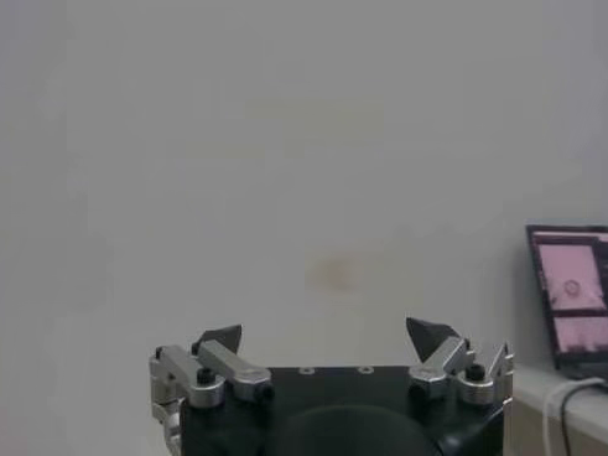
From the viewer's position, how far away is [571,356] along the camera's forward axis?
0.652m

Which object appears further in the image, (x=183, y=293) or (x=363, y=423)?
(x=183, y=293)

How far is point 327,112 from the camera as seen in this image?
0.732 m

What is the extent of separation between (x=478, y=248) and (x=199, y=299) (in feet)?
1.656

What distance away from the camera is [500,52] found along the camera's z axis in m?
0.798

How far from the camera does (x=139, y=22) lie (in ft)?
2.314

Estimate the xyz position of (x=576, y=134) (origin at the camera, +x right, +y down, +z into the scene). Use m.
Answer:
(0.543, -0.186, 0.804)

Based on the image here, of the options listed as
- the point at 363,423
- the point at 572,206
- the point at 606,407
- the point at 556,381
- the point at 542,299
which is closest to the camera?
the point at 363,423

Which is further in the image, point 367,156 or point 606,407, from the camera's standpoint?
point 367,156

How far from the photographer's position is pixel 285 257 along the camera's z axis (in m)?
0.697

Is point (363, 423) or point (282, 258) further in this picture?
point (282, 258)

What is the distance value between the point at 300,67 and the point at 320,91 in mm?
55

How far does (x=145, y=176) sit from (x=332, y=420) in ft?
2.082

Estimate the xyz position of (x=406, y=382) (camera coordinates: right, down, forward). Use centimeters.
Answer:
(4.0, 6.1, 15.8)

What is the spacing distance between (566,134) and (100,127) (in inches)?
34.19

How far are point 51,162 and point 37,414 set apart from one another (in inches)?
15.79

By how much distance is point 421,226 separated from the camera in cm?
73.4

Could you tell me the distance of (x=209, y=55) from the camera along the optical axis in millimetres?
716

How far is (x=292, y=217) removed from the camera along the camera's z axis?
0.705m

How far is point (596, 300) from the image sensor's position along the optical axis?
2.311 ft

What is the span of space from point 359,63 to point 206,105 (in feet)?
0.948

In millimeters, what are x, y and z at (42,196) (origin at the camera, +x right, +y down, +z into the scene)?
(-430, -52, 671)

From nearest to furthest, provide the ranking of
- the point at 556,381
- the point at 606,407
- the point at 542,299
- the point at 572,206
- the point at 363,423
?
the point at 363,423 → the point at 606,407 → the point at 556,381 → the point at 542,299 → the point at 572,206
